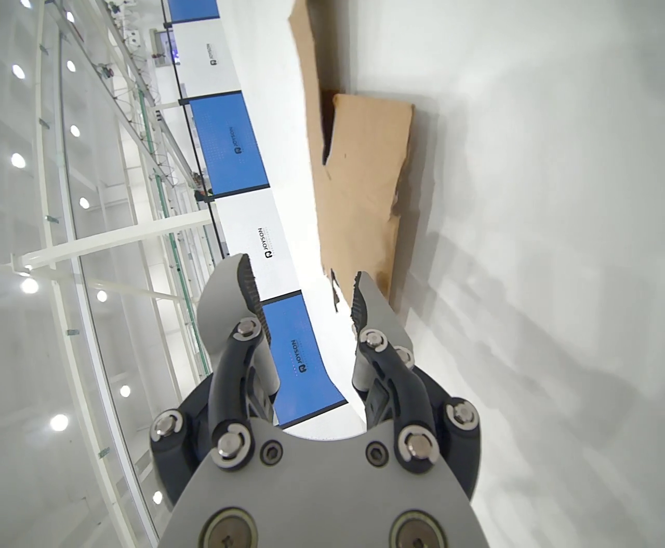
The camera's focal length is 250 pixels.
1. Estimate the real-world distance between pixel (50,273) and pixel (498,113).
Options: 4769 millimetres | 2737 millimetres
4769 millimetres
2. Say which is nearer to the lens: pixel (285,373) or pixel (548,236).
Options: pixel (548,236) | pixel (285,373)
pixel (548,236)
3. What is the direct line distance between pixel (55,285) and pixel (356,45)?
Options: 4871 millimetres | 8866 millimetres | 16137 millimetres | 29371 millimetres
4871 millimetres
